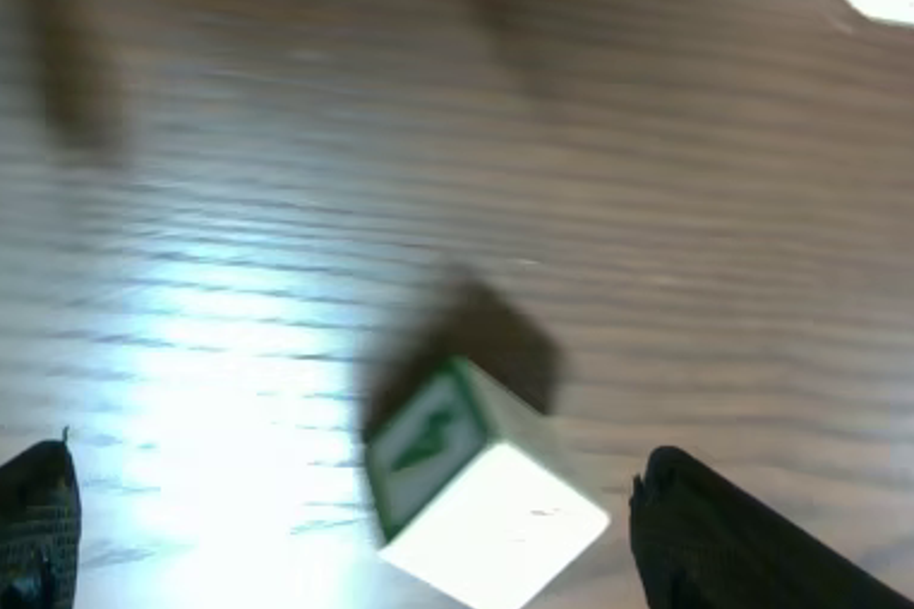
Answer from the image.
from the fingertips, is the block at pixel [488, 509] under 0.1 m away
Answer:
Yes
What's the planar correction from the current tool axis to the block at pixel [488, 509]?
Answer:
0.023 m right; 0.033 m down
